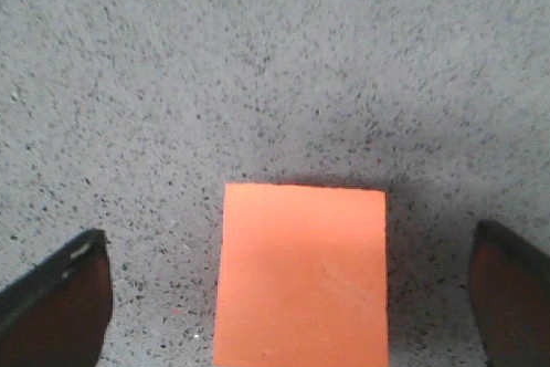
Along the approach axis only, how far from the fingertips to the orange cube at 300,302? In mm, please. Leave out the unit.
54

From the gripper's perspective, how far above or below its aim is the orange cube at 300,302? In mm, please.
53 down

